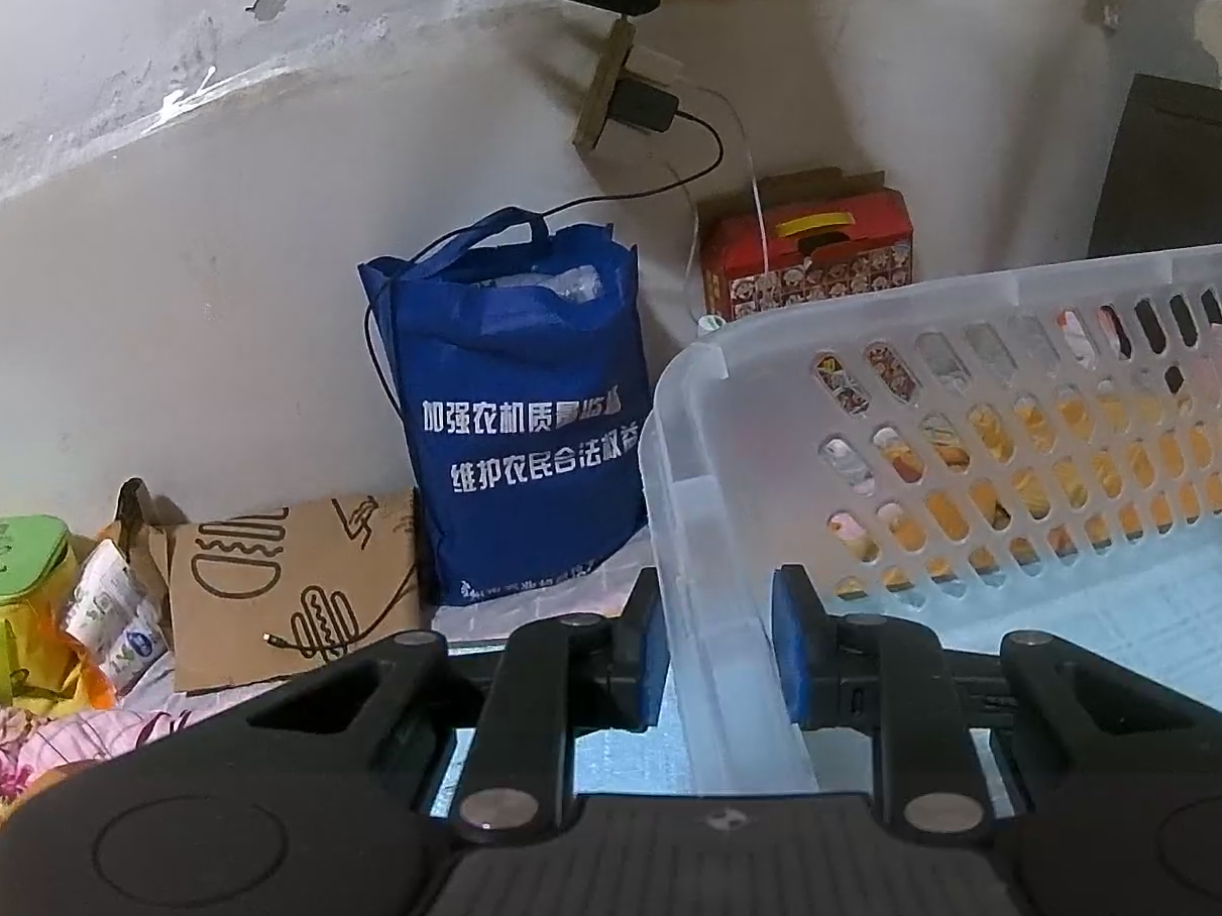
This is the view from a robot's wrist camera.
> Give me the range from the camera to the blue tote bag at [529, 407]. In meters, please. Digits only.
0.672
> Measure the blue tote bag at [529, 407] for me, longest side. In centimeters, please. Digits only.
38.1
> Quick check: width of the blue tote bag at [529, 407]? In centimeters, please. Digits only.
24.5
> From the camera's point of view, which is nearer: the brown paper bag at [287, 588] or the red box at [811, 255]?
brown paper bag
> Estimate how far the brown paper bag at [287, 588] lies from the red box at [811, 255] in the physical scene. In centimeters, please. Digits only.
69.8
